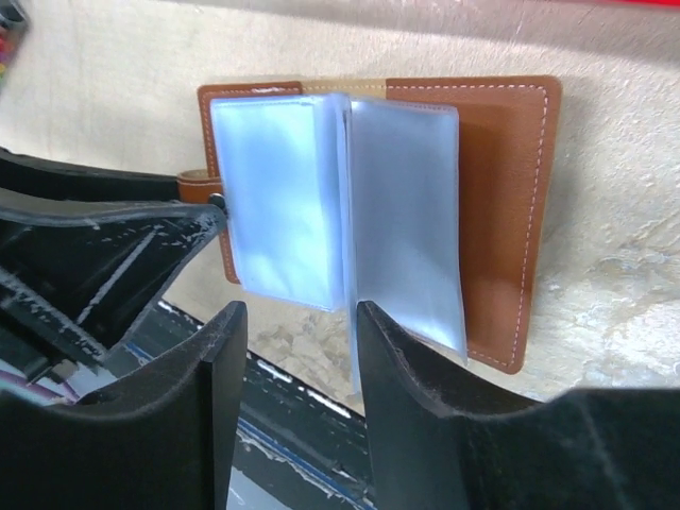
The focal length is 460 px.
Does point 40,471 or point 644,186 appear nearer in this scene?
point 40,471

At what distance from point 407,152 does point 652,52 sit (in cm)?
7.3

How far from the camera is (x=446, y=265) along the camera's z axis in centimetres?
17.5

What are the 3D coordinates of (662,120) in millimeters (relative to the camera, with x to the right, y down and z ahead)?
(92, -39, 139)

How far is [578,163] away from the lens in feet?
0.51

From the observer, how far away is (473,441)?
0.163ft

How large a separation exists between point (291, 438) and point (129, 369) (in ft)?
0.51

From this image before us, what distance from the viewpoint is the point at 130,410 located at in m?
0.06

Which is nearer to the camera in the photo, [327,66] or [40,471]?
[40,471]

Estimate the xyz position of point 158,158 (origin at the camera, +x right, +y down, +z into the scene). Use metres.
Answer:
(-0.105, -0.056, 0.262)

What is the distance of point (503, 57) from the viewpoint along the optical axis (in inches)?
6.06

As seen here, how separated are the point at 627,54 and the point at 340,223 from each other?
11.0 cm

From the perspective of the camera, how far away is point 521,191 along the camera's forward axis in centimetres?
16.1

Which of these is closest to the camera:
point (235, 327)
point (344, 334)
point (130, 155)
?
point (235, 327)

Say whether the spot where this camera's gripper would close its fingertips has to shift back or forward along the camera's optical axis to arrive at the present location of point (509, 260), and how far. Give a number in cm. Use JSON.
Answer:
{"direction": "forward", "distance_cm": 2.3}

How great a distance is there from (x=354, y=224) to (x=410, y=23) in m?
0.07

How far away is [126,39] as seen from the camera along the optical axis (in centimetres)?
23.9

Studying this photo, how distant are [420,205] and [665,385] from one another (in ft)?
0.34

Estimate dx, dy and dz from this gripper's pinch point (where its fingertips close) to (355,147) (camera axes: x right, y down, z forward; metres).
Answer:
(0.018, -0.059, 0.028)

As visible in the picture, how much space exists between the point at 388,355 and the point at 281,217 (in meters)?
0.12

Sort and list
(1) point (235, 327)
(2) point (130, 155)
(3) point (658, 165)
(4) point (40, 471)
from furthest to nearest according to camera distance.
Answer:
(2) point (130, 155), (3) point (658, 165), (1) point (235, 327), (4) point (40, 471)

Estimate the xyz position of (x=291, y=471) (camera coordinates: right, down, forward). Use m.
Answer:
(-0.032, 0.140, 0.294)

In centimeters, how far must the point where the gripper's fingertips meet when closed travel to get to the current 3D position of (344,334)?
9.2

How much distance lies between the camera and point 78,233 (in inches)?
6.58

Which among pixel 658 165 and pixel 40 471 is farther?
pixel 658 165

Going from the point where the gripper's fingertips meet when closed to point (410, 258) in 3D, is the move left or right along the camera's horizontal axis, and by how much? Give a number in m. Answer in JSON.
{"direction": "right", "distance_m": 0.040}

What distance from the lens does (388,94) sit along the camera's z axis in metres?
0.18
